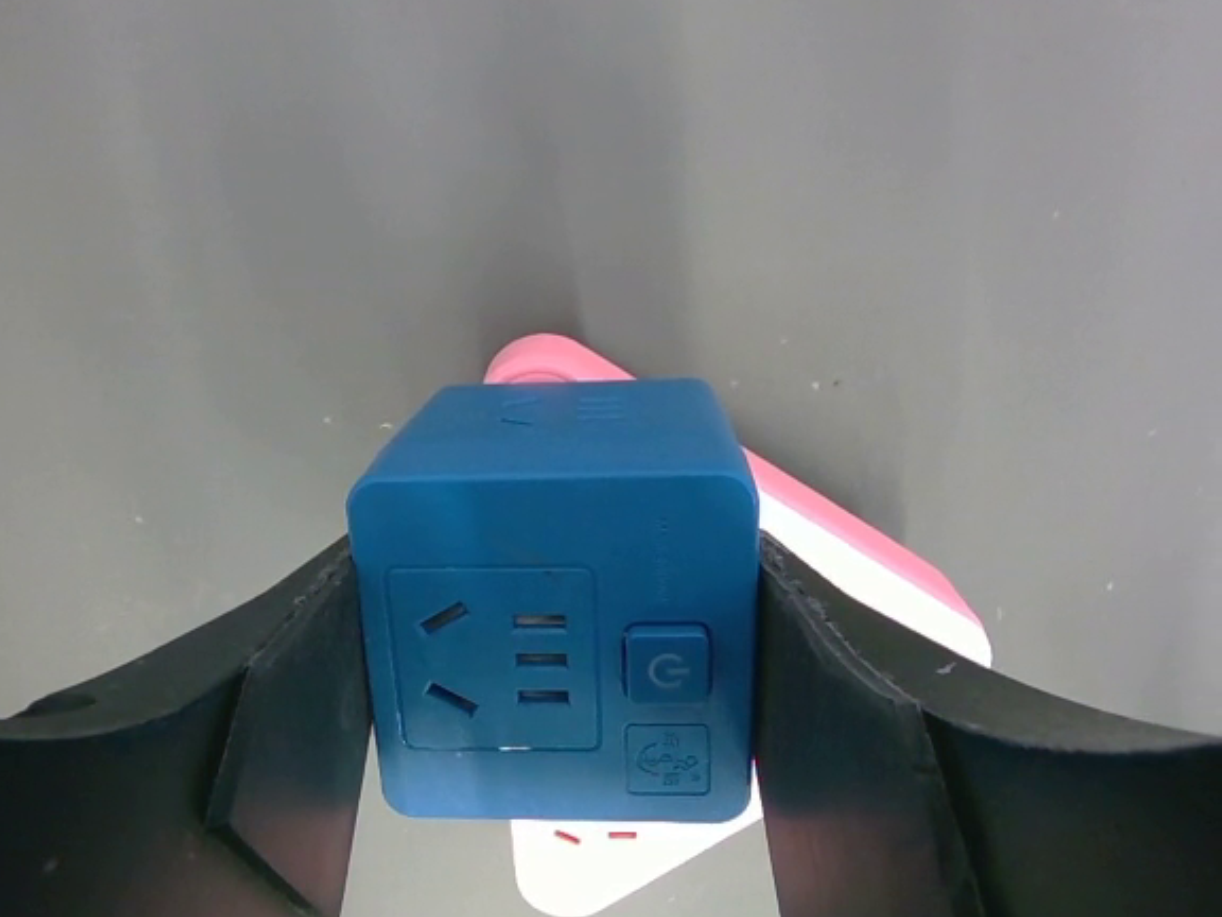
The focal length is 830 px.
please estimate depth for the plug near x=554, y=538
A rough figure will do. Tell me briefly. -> It's 114 millimetres away.
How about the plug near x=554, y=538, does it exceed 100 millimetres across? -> No
